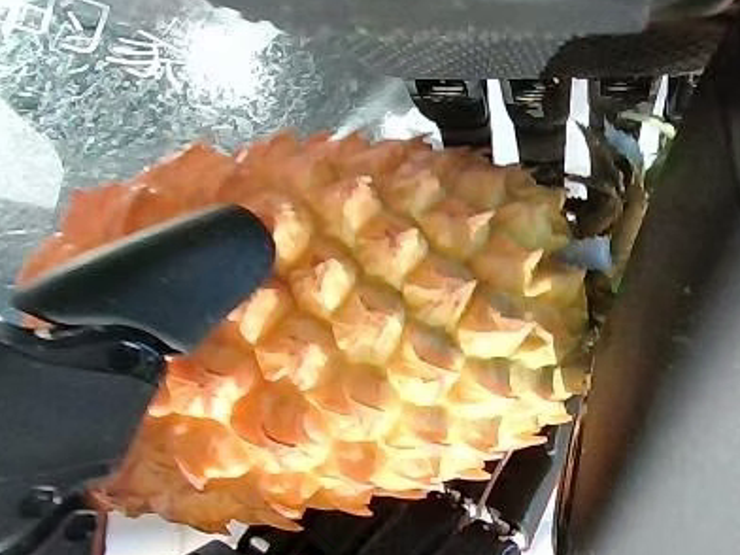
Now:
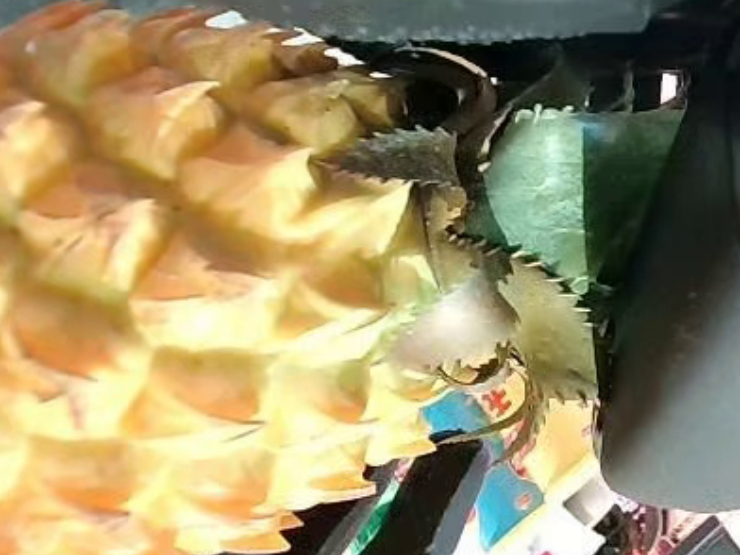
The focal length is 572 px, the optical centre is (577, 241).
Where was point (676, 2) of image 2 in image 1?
on the gripper
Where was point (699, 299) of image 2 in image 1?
on the gripper
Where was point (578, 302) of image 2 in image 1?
moved
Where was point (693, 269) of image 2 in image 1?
on the gripper
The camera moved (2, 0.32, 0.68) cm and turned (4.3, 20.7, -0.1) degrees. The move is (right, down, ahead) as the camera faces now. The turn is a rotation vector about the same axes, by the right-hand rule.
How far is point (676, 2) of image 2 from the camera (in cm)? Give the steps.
In image 1: it moves with the camera, so can't triangulate
Estimated depth ≈ 6.1 cm
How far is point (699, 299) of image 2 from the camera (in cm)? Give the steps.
In image 1: it moves with the camera, so can't triangulate
Estimated depth ≈ 6.5 cm
